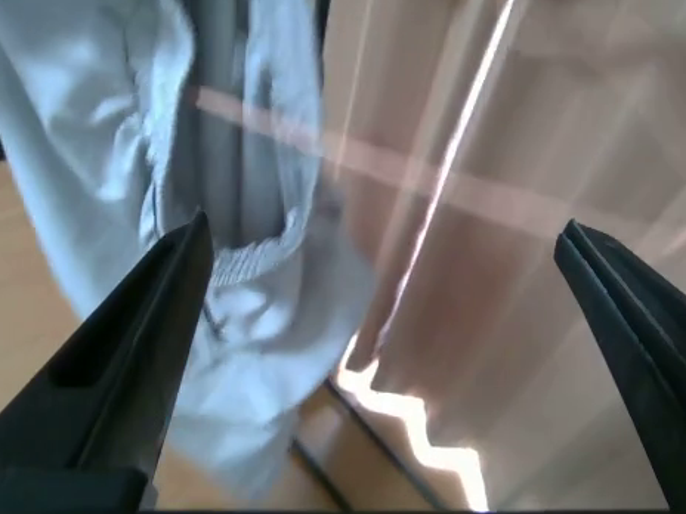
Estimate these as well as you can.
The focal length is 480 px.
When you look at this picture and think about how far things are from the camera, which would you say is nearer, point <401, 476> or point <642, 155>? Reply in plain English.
It's point <642, 155>.

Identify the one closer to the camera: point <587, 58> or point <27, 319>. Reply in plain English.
It looks like point <587, 58> is nearer.

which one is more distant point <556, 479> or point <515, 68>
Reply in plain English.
Looks like point <556, 479>.

